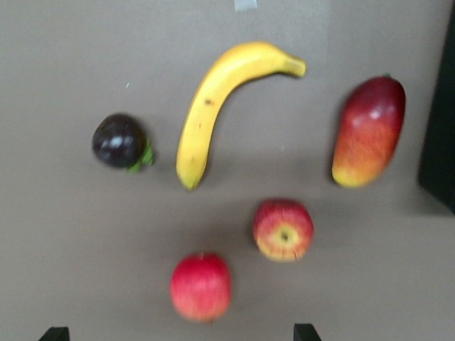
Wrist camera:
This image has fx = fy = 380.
would the dark fruit near (x=121, y=147) be more than 10 centimetres across
No.

need width of the apple near (x=281, y=221)
I need it in centimeters. Leave out the unit.
6.6

